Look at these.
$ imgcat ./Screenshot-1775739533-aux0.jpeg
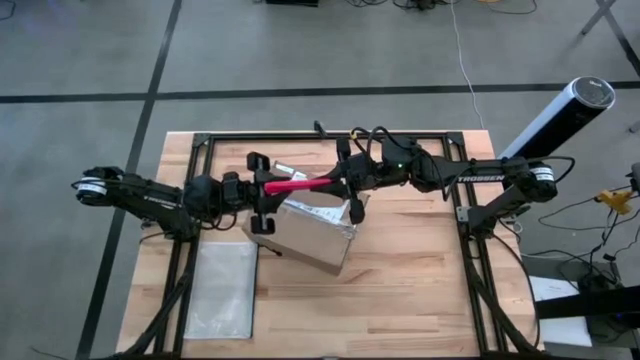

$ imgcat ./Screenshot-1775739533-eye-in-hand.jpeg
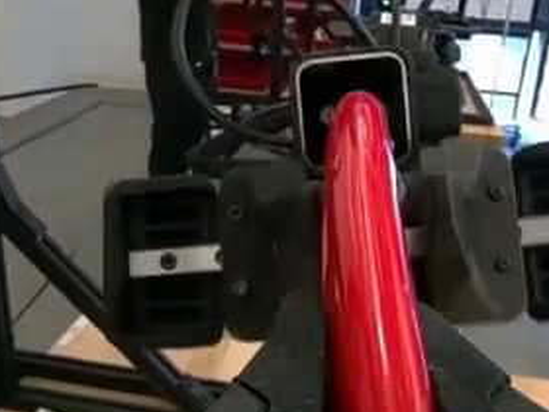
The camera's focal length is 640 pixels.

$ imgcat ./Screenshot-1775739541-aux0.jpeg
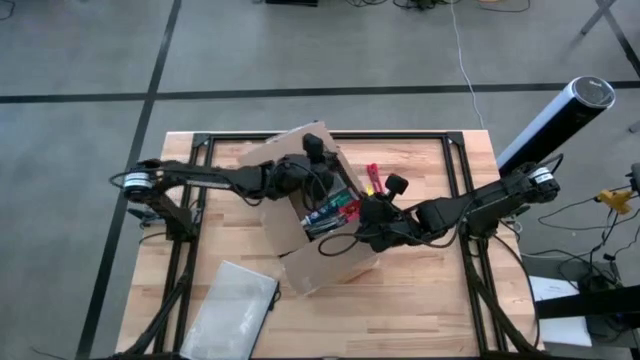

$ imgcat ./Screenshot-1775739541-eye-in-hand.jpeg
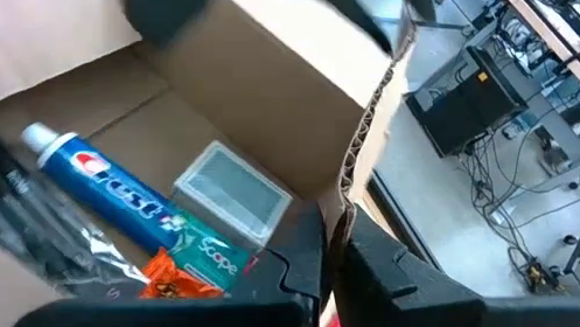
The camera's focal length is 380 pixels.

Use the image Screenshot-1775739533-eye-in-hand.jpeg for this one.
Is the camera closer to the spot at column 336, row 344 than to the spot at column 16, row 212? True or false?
true
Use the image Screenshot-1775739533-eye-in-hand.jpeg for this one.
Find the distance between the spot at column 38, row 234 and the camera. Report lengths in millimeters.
About 568 mm from the camera.
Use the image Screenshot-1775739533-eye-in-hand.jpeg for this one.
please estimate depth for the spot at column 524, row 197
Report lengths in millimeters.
The depth is 222 mm.
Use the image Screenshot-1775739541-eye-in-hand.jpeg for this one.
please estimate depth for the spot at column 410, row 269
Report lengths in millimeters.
67 mm, roughly.
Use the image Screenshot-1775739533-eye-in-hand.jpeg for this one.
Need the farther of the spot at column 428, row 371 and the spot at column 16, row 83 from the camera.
The spot at column 16, row 83 is the farther one.
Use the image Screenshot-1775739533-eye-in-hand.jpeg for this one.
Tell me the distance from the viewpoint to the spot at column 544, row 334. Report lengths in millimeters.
2292 mm, roughly.
